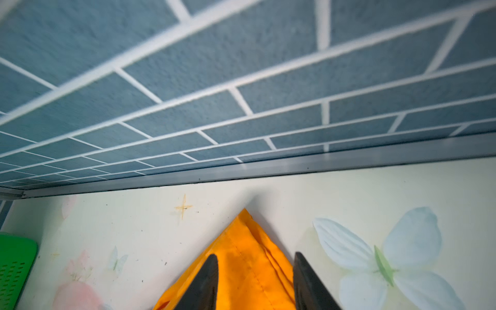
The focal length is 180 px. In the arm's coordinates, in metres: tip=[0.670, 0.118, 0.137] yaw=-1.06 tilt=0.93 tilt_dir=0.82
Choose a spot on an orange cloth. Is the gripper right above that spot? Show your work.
Orange cloth: pixel (255, 268)
Where the gripper would land: (289, 249)
Error right in the image ≈ -0.036 m
Error up in the image ≈ -0.018 m
Image right, in the arm's axes = (cos(yaw), sin(yaw)) = (cos(-1.06), sin(-1.06)) = (0.489, -0.872)
Image up, in the arm's axes = (-sin(yaw), cos(yaw)) = (0.872, 0.489)
Move = error right · image right + error up · image up = -0.036 · (0.489, -0.872) + (-0.018) · (0.872, 0.489) = (-0.033, 0.023) m
Target = tip + move = (0.670, 0.118) + (-0.033, 0.023) = (0.637, 0.141) m
Length of the move = √((-0.033)² + 0.023²) = 0.040 m
Lined up (within 0.02 m)? 0.040 ≥ 0.02, so no
